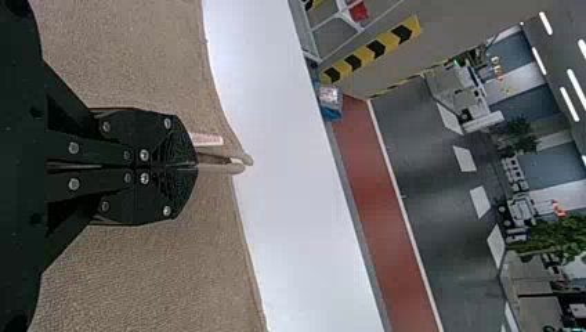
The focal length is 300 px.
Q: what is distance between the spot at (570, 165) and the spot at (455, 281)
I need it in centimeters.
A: I get 1012.6 cm.
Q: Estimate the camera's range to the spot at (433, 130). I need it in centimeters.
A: Around 516.9 cm.
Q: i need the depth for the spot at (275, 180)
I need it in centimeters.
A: Around 37.8 cm.
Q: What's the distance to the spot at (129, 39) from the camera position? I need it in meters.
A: Looks like 0.281 m.
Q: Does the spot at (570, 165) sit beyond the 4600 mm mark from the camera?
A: Yes.
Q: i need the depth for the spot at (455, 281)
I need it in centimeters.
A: Somewhere near 352.8 cm.
